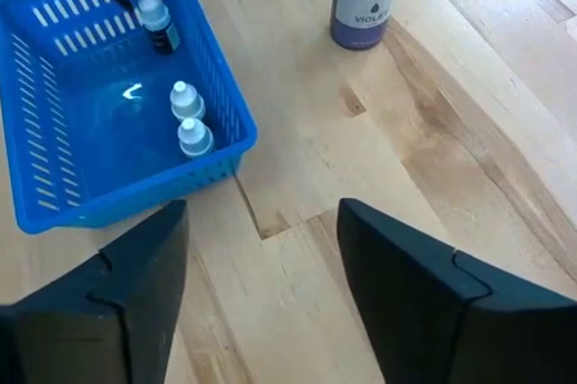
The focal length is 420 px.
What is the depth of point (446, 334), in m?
0.063
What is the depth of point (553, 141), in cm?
22.3
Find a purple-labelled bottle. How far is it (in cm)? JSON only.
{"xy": [368, 18], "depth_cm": 23.7}
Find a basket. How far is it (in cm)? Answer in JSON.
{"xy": [99, 163], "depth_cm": 25.3}
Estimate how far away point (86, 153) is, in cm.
25.7
